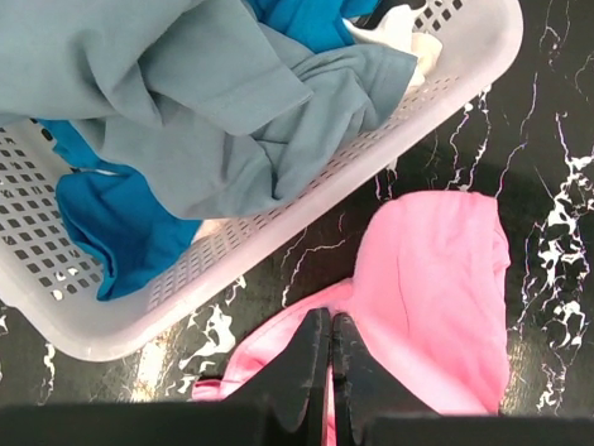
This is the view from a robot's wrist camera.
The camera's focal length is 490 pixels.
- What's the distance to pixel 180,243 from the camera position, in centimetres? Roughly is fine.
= 36
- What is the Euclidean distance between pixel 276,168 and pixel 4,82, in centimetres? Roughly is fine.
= 15
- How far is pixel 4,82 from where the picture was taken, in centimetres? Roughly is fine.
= 26
